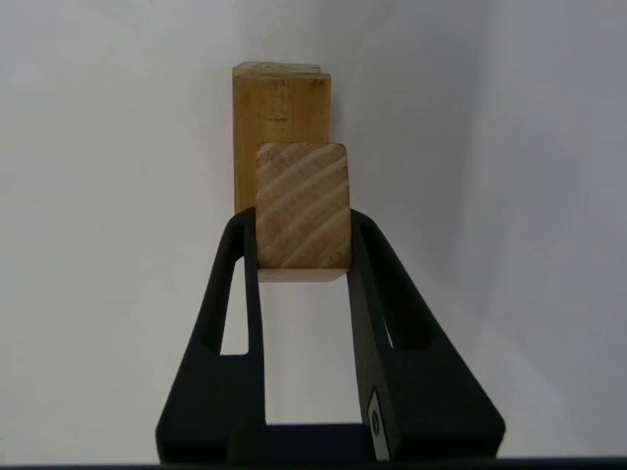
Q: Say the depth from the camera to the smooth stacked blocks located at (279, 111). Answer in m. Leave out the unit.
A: 0.127
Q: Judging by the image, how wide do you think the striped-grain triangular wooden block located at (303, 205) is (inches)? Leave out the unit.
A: 1.0
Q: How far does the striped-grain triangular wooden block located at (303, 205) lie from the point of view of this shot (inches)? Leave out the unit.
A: 4.3
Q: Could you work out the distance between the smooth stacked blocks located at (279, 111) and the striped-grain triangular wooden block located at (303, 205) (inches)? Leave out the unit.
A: 1.4
